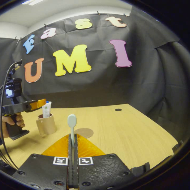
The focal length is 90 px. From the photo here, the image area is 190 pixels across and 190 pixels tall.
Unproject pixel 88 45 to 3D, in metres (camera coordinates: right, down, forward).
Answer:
(-0.029, -0.529, 0.666)

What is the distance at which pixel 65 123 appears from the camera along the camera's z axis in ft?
1.432

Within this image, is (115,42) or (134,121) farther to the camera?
(115,42)

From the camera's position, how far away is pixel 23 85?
76.4cm

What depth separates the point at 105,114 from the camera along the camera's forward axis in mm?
566

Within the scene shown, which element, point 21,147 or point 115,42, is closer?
point 21,147

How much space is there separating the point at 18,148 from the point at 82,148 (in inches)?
11.93

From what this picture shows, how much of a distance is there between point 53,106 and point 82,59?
59.5cm

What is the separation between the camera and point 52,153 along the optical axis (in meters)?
0.069

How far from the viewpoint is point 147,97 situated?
684 millimetres

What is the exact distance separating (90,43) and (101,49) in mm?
137

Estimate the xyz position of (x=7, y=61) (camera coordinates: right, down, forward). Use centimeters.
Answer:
(-122.2, -60.7, 63.6)

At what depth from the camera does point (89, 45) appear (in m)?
0.665

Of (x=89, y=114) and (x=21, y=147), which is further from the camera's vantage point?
(x=89, y=114)

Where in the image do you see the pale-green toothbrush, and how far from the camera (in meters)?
(72, 124), 0.124 meters

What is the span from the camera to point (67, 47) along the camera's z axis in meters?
0.686

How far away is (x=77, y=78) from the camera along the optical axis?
712 millimetres

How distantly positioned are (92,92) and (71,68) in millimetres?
314
